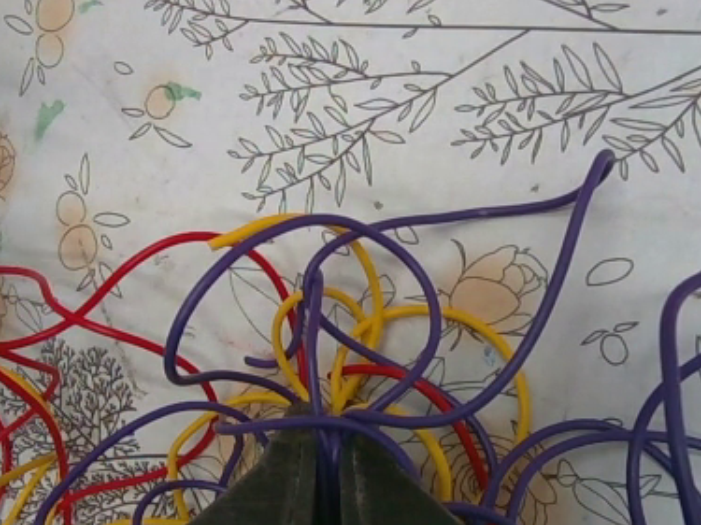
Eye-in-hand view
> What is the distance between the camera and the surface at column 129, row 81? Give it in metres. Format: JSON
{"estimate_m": 0.180}
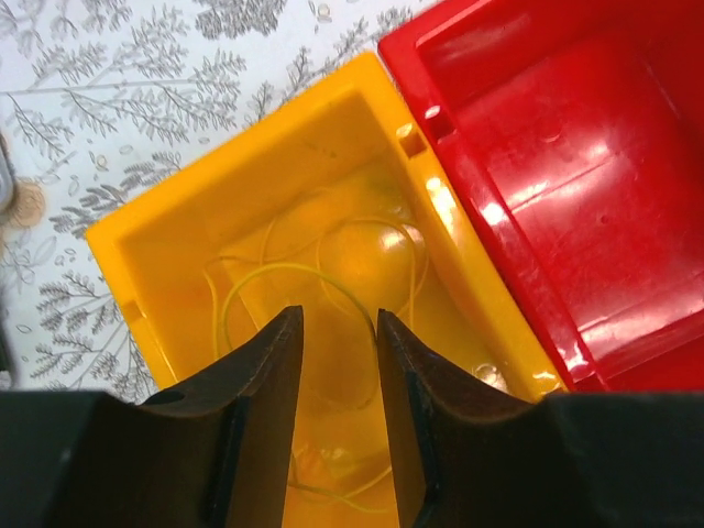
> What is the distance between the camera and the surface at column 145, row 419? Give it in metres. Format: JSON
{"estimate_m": 0.041}
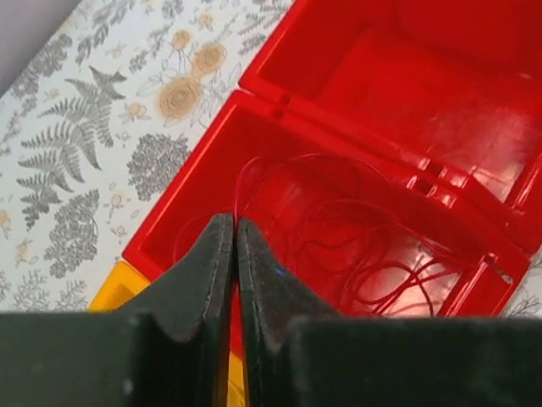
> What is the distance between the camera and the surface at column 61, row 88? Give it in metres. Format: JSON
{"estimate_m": 0.445}
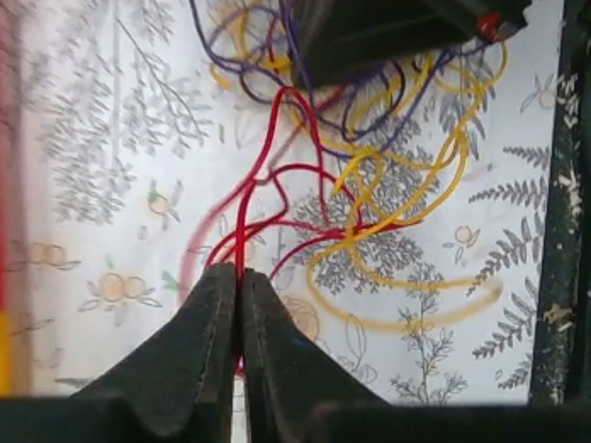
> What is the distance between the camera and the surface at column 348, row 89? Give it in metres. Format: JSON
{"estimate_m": 0.302}
